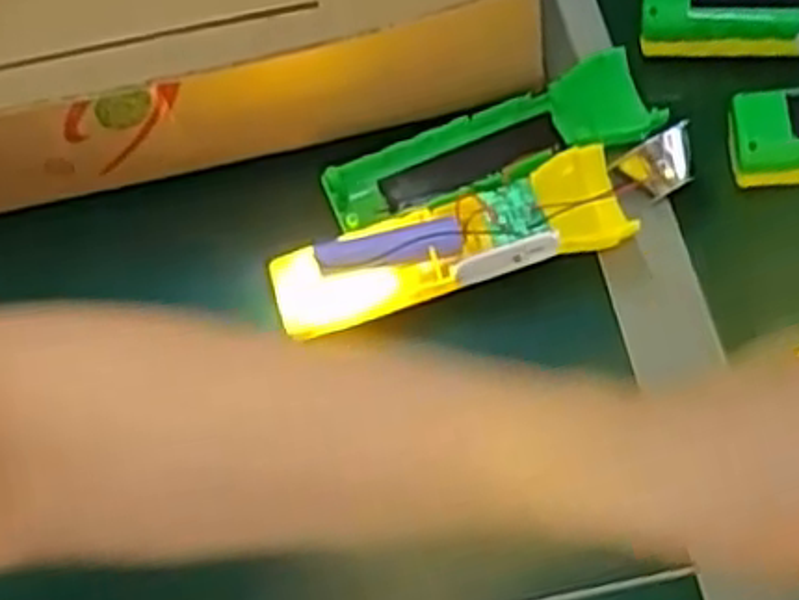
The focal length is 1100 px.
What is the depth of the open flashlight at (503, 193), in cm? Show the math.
Edges: (272, 296), (682, 122)
Actual size ~ 20.9 cm
Size in pixels = sqrt((682 - 272)**2 + (296 - 122)**2) = 445 px
Depth = focal length * actual size / size in pixels = 1100 * 20.9 / 445 = 51.7 cm
